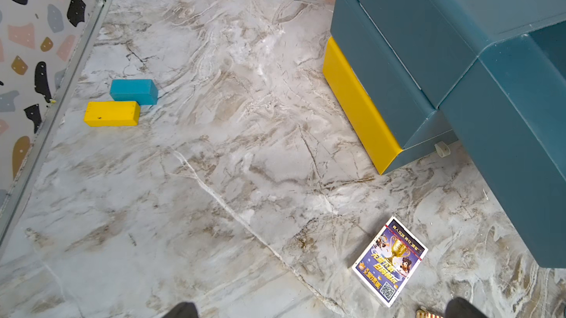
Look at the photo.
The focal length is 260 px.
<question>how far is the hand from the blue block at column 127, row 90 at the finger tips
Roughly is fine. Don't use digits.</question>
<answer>Sixteen inches.</answer>
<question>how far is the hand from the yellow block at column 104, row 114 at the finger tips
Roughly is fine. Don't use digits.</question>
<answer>Sixteen inches.</answer>
